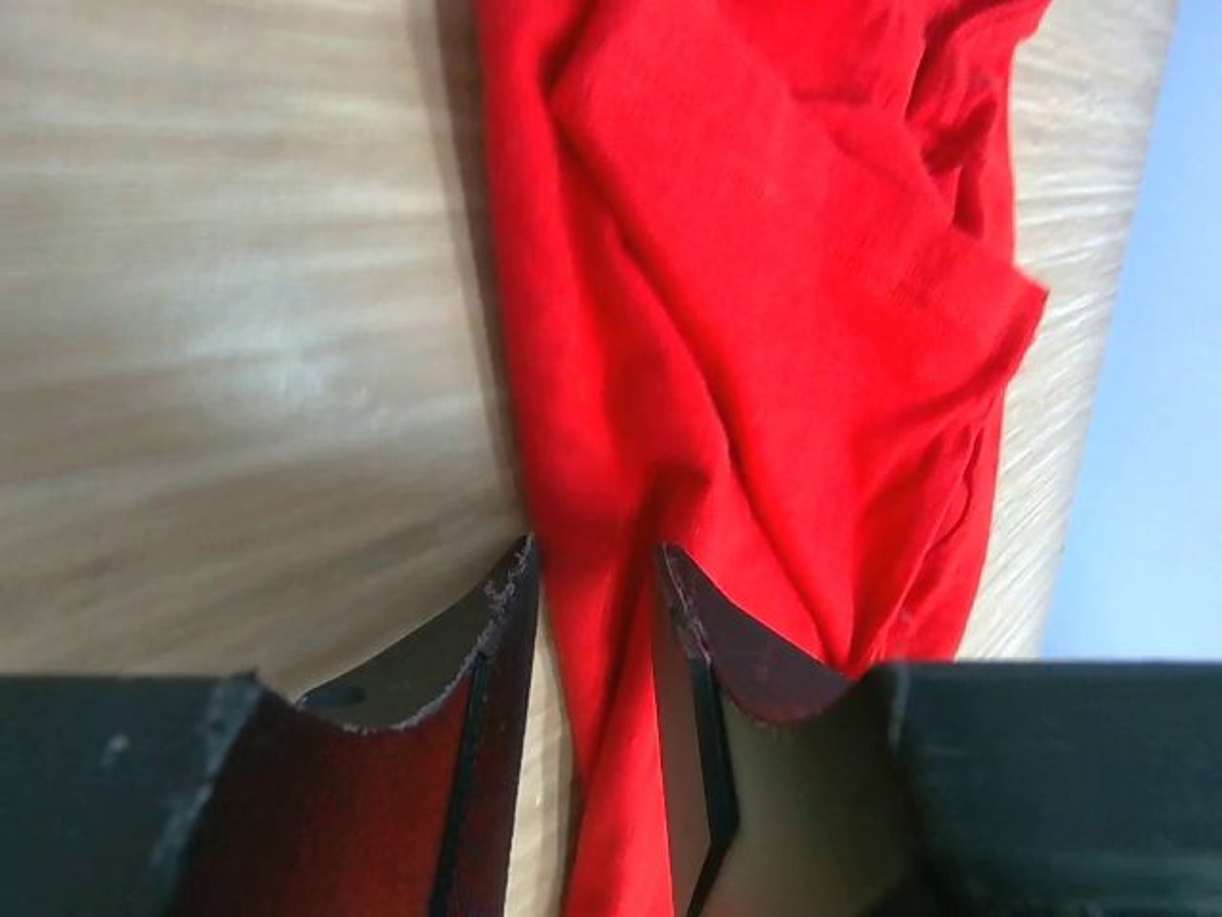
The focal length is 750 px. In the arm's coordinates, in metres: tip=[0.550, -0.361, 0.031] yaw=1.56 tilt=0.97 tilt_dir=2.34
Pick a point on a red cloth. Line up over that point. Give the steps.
Red cloth: pixel (770, 310)
Spot straight below the gripper: (577, 547)
Gap right in the image ≈ 0.052 m
Gap up in the image ≈ 0.047 m
Image right, in the arm's axes = (cos(yaw), sin(yaw)) = (cos(1.56), sin(1.56)) = (0.011, 1.000)
Image up, in the arm's axes = (-sin(yaw), cos(yaw)) = (-1.000, 0.011)
Move = gap right * image right + gap up * image up = 0.052 * (0.011, 1.000) + 0.047 * (-1.000, 0.011) = (-0.046, 0.053) m
New position = tip + move = (0.550, -0.361) + (-0.046, 0.053) = (0.504, -0.308) m
Distance to move = sqrt((-0.046)^2 + 0.053^2) = 0.070 m
Lined up already (within 0.02 m)? 0.070 >= 0.02, so no
